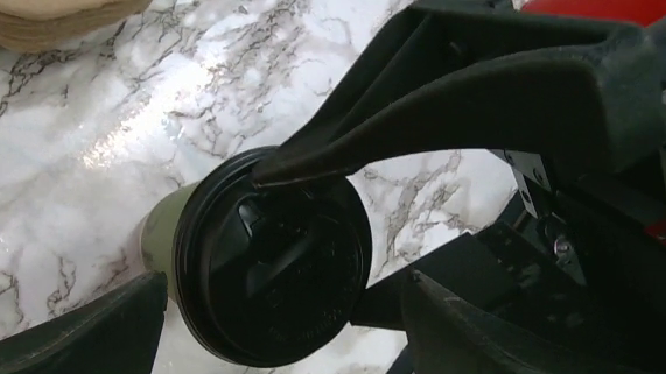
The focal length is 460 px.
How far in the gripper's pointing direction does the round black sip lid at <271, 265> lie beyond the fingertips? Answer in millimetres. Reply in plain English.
The gripper's remaining advance to be level with the round black sip lid at <271, 265> is 17 millimetres.

